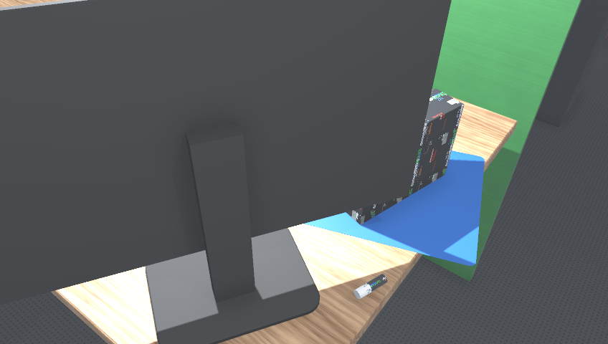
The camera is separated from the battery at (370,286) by 0.691 m.
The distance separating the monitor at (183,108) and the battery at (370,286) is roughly 0.364 m.
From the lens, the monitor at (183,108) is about 0.495 m away.
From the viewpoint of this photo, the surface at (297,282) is 0.699 m away.
